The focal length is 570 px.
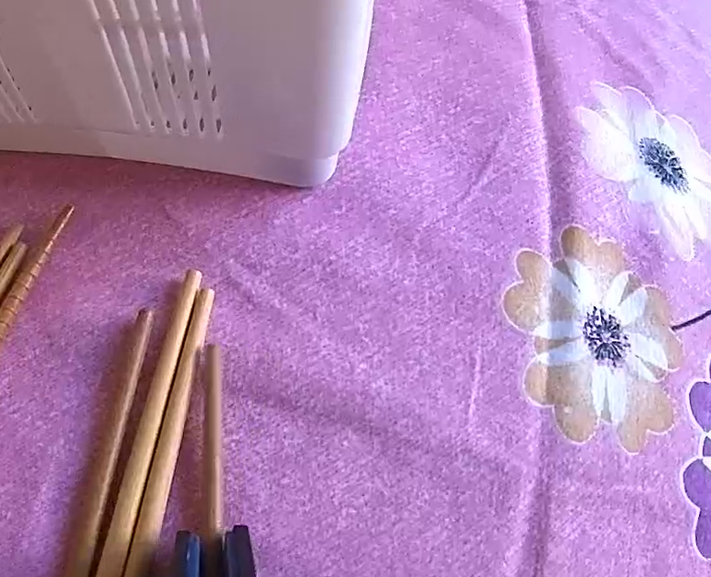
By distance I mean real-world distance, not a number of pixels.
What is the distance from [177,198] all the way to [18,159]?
5.7 centimetres

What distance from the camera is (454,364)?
5.65 inches

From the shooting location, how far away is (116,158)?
0.517 ft

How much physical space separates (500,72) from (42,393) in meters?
0.183

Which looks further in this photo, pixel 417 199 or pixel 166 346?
pixel 417 199

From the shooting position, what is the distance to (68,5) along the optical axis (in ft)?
0.321

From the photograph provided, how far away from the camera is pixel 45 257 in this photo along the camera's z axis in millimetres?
140

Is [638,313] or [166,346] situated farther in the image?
[638,313]

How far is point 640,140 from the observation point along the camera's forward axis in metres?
0.193

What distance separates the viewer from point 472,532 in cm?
12.7

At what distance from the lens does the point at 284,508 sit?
0.123 meters

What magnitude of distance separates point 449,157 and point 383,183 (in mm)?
25

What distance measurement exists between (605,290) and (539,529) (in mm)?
72

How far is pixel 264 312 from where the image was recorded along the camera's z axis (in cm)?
14.3

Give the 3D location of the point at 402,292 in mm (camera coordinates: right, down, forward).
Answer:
(12, 1, 150)

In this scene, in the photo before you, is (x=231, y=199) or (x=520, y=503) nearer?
(x=520, y=503)

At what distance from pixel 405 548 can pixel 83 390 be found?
0.088 meters

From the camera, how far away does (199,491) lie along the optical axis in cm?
12.2

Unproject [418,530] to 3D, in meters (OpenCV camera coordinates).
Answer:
(0.017, 0.055, 0.125)

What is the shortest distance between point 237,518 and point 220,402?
2.8 centimetres

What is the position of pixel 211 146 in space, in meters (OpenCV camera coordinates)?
(-0.036, -0.038, 0.143)
